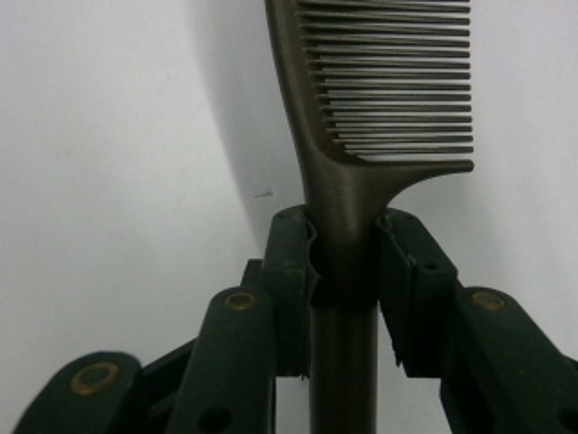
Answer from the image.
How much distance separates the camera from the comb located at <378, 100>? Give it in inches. 3.1 in or so.
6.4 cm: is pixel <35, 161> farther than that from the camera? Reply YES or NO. YES
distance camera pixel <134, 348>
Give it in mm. 132 mm or so.
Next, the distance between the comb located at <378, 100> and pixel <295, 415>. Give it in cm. The distance is about 10.3 cm.
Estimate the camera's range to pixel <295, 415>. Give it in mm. Depth: 129 mm.
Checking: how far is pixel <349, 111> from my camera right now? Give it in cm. Its depth is about 7.9 cm.
